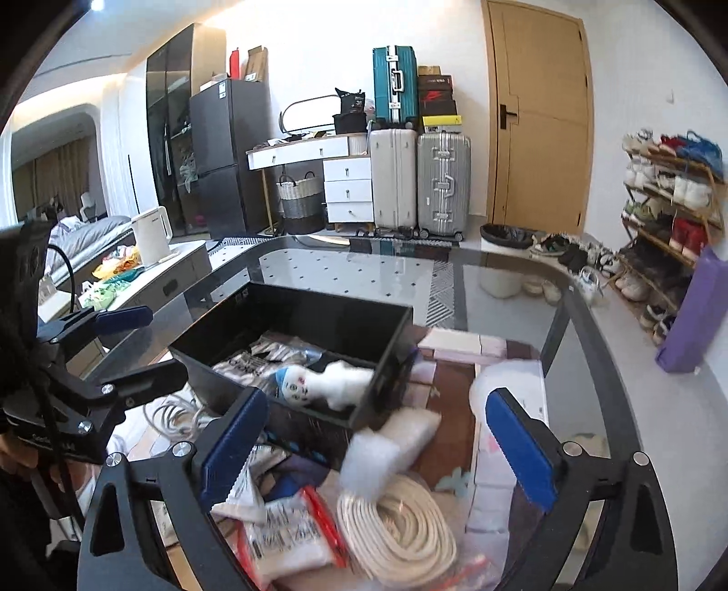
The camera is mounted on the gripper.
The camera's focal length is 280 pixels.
Could you estimate how far the red-edged zip bag located at column 291, row 532 is from the camera?
=> 4.7 in
Could you estimate how far the blue cap located at column 280, row 380 is from the camera?
=> 8.4 in
Could you estimate how far pixel column 162, row 389 is from the camera?
=> 4.3 in
Could you estimate how far the blurred white soft bag located at column 387, row 450 is from the camera?
=> 5.2 in
Could you estimate how far pixel column 537, row 440 is from the camera?
=> 2.6 in
Could you estimate how far pixel column 260, row 232 is from the camera?
=> 87.6 in
Tell me: pixel column 209, row 177 or pixel column 159, row 286, which is nearer the camera?
=> pixel column 159, row 286
Pixel column 503, row 234 — depth?
=> 47.2 in
